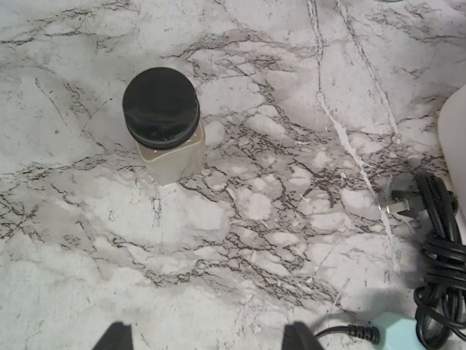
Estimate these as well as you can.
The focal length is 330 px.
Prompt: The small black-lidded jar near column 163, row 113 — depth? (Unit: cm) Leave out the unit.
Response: 17.7

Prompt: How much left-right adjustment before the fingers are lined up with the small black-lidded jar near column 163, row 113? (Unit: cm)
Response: left 2.0

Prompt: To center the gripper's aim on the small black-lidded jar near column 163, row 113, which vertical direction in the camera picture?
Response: up

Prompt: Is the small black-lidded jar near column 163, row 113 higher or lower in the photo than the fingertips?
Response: higher

